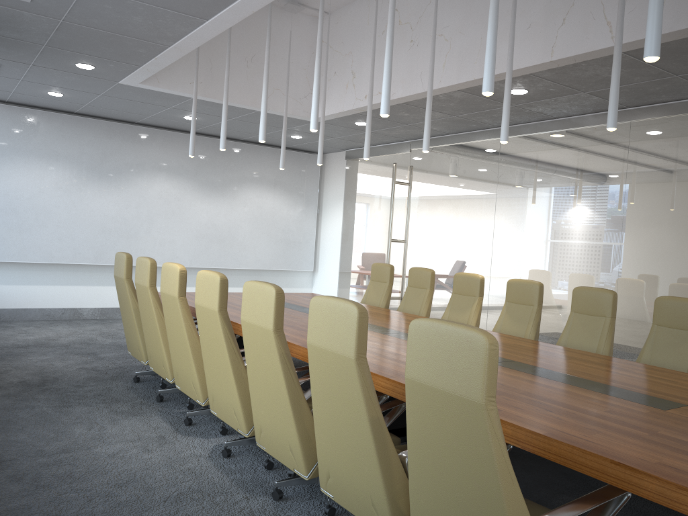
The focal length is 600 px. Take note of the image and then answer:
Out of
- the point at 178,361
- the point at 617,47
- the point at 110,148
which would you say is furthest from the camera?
the point at 110,148

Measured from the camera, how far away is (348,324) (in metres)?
2.80

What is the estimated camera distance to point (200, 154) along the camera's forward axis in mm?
11173

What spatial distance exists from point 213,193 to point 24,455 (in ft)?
24.9

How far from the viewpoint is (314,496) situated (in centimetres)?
390

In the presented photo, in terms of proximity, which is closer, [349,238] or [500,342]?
[500,342]

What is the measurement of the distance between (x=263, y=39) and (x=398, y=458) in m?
7.12

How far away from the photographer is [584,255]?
7.62m

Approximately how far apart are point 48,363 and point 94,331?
7.46 feet

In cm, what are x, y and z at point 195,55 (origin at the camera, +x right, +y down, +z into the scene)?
(-198, -271, 796)

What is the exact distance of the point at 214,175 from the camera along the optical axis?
447 inches

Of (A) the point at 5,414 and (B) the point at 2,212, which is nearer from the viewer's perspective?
(A) the point at 5,414

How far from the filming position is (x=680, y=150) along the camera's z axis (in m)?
6.69

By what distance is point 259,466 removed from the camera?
14.3 ft

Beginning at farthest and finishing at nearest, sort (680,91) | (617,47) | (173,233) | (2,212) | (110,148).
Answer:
(173,233) → (110,148) → (2,212) → (680,91) → (617,47)

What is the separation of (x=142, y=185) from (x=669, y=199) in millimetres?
8259

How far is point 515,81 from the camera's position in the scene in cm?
637

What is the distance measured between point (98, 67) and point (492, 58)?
5.16m

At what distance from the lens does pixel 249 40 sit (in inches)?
330

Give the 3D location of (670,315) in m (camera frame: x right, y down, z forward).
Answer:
(2.72, 0.48, 4.97)

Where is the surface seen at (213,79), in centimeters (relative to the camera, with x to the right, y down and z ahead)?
(-177, -243, 812)

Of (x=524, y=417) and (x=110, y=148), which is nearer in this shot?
(x=524, y=417)

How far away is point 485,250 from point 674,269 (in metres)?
2.78
